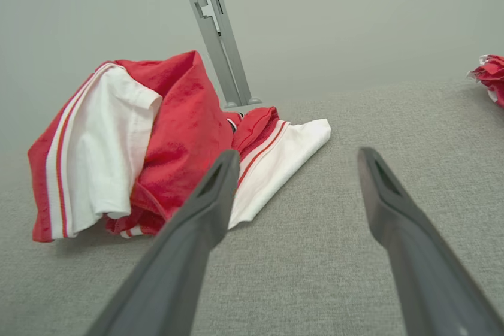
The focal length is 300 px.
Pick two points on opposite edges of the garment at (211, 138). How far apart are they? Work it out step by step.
True size: about 27.5 cm
Edge pixels: (29, 156), (329, 128)
Size in the image = sqrt((329 - 29)^2 + (156 - 128)^2) = 301 px
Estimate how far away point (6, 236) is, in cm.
30.0
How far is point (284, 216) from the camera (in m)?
0.247
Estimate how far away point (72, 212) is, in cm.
24.6
